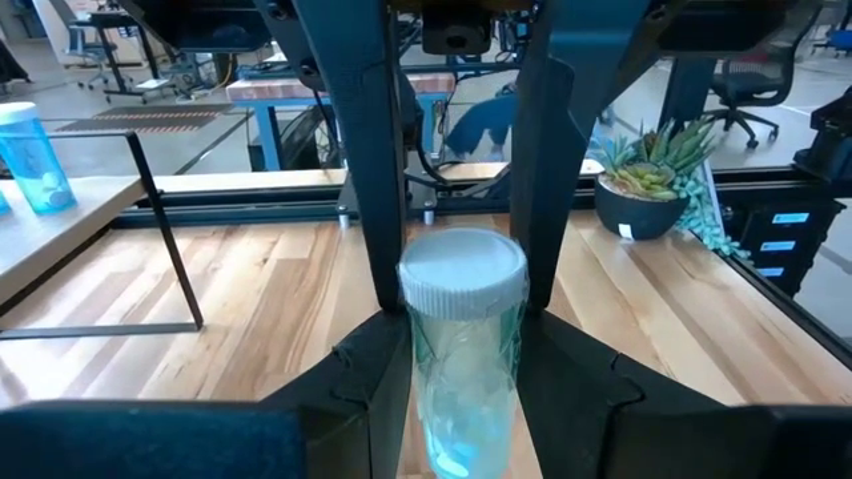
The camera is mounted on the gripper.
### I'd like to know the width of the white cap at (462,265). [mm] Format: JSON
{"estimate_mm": 27}

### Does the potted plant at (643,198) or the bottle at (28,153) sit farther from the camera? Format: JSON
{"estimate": "potted plant"}

